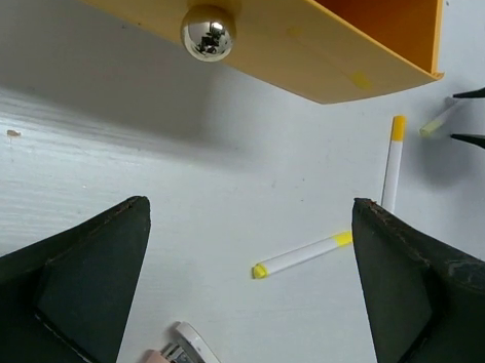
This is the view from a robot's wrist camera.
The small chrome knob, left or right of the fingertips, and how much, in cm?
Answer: Left by 1.7 cm.
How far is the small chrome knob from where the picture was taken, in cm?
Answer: 16.1 cm.
